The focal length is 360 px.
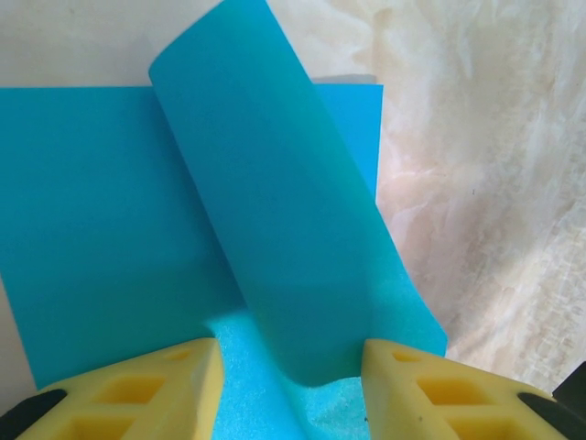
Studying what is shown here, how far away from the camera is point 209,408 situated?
8.6 cm

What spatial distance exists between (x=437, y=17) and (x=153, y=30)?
0.299 feet

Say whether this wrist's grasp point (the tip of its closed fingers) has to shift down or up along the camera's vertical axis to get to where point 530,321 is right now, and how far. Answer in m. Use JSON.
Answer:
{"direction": "down", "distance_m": 0.039}

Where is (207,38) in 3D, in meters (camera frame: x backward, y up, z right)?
(-0.067, 0.035, -0.015)

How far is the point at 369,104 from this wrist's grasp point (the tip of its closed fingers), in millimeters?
72

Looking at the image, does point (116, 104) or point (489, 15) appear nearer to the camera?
point (116, 104)

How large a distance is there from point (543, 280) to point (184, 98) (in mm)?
291

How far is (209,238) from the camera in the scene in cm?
8.1

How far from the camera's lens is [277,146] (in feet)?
0.24

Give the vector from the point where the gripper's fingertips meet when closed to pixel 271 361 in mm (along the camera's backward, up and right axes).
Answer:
(-6, -4, -5)

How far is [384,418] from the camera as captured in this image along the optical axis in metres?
0.07

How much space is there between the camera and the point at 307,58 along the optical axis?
0.09m

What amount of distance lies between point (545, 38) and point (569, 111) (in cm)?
6.5

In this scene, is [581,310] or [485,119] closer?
[485,119]

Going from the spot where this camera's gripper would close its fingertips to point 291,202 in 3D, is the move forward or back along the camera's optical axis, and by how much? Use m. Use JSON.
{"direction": "back", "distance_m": 0.017}

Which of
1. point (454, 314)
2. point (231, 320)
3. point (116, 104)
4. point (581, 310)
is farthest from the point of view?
point (581, 310)

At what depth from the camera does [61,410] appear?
58 millimetres

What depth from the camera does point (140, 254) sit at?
0.07 m

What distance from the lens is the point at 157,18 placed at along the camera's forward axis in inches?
2.53

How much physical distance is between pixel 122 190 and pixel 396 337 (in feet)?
0.24

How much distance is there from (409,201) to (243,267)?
0.249ft

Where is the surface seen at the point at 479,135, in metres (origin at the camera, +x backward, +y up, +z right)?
(-0.148, 0.036, 0.080)

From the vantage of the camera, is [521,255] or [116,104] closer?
[116,104]

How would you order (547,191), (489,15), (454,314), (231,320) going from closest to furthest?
1. (231,320)
2. (489,15)
3. (454,314)
4. (547,191)

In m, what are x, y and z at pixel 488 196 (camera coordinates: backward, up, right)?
(-0.168, 0.012, 0.094)

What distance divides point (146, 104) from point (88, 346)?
1.94 inches

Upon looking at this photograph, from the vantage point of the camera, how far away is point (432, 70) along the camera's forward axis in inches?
4.64
